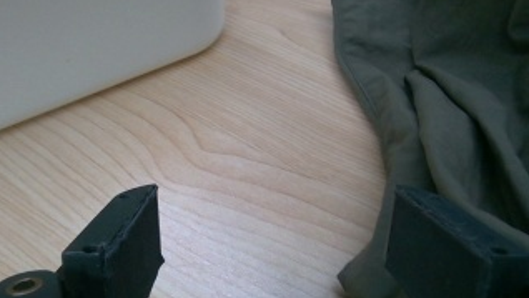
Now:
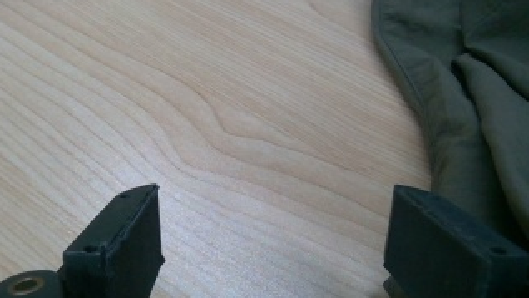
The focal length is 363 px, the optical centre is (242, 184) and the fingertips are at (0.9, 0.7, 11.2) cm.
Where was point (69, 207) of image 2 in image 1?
[65, 222]
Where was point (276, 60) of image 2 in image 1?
[249, 83]
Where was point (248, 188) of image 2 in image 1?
[222, 199]
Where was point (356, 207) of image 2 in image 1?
[318, 211]
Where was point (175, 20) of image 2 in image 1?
[159, 52]
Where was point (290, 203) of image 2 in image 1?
[258, 210]
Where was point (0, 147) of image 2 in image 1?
[5, 172]
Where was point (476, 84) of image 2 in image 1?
[419, 97]
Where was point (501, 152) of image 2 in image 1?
[434, 154]
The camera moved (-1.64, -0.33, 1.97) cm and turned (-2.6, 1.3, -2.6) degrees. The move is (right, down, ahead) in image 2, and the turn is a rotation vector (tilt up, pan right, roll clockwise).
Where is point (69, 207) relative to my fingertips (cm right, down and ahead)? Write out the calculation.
In image 1: (65, 222)
Lens distortion: small
Corrected for the turn = (65, 222) rotated by (2.6, -1.3, 2.6) degrees = (54, 197)
Shift in x = 54 - 69 = -15 px
Pixels from centre = 54 - 242 = -188 px
Depth = (focal length * move right - pixels from centre * move ahead) / shift = (363 * (-1.64) - (-188) * 1.97) / (-15) = (-595.32 - (-370.36)) / (-15) = -224.96 / (-15) = 15.0 cm
Right of the camera = (x - centre x) * depth / focal length = (69 - 242) * 15.0 / 363 = -7.1 cm
Down from the camera = (y - centre y) * depth / focal length = (207 - 184) * 15.0 / 363 = 1.0 cm
From the fingertips = (right, down, depth) - fingertips = (-7.1, 1.0, 15.0) - (0.9, 0.7, 11.2) = (-8.0, 0.3, 3.8) cm
Between the fingers? no
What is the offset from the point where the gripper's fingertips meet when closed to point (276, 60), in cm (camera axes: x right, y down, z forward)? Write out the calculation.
In image 1: (249, 83)
Lens distortion: small
Corrected for the turn = (249, 83) rotated by (2.6, -1.3, 2.6) degrees = (246, 65)
Shift in x = 246 - 276 = -30 px
Pixels from centre = 246 - 242 = 4 px
Depth = (focal length * move right - pixels from centre * move ahead) / shift = (363 * (-1.64) - 4 * 1.97) / (-30) = (-595.32 - 7.88) / (-30) = -603.2 / (-30) = 20.1 cm
Right of the camera = (x - centre x) * depth / focal length = (276 - 242) * 20.1 / 363 = 1.9 cm
Down from the camera = (y - centre y) * depth / focal length = (60 - 184) * 20.1 / 363 = -6.9 cm
From the fingertips = (right, down, depth) - fingertips = (1.9, -6.9, 20.1) - (0.9, 0.7, 11.2) = (1.0, -7.6, 8.9) cm
Between the fingers? no
